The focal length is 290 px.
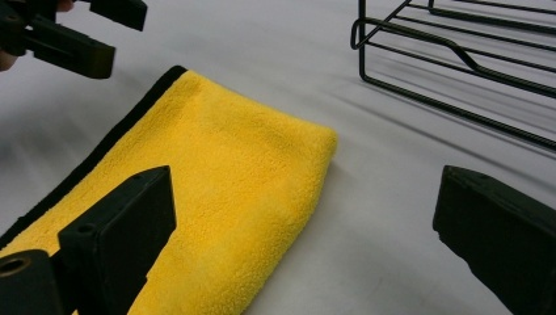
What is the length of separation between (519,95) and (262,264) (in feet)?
0.63

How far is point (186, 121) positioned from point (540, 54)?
0.26 meters

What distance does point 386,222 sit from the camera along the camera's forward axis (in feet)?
0.50

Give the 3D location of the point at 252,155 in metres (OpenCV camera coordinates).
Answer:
(-0.015, -0.002, 0.180)

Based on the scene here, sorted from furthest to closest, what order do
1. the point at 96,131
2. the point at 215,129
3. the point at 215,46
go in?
1. the point at 215,46
2. the point at 96,131
3. the point at 215,129

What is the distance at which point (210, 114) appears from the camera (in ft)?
0.67

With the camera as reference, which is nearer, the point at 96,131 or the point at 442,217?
the point at 442,217

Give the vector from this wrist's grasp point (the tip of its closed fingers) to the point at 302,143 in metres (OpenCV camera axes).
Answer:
(0.006, -0.017, 0.051)

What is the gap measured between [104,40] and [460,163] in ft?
1.37

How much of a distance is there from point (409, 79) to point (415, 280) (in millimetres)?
144

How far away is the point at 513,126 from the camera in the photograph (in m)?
0.17

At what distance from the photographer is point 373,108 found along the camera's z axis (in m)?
0.20

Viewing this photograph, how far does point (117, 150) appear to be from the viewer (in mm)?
208

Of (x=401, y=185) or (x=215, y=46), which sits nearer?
(x=401, y=185)

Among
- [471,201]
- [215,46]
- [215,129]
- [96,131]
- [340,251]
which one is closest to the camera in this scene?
[471,201]

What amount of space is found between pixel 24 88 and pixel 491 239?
1.465 ft

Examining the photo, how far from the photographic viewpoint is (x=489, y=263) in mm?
73

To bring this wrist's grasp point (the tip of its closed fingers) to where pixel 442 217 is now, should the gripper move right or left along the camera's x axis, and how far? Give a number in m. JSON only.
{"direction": "right", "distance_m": 0.043}

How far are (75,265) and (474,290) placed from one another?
15.0 cm

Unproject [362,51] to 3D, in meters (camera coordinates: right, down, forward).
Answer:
(0.061, -0.076, 0.203)

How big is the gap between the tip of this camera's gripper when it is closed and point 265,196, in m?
0.05

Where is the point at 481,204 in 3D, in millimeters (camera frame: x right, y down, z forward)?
(53, 12, 73)

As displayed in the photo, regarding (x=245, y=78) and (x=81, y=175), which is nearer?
(x=81, y=175)

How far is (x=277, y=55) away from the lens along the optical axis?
264 millimetres

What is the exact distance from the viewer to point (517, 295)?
0.219ft

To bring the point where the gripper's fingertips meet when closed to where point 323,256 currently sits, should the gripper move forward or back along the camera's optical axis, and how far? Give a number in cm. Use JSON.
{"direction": "forward", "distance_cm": 3.5}

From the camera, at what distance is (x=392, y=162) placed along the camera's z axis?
0.17 m
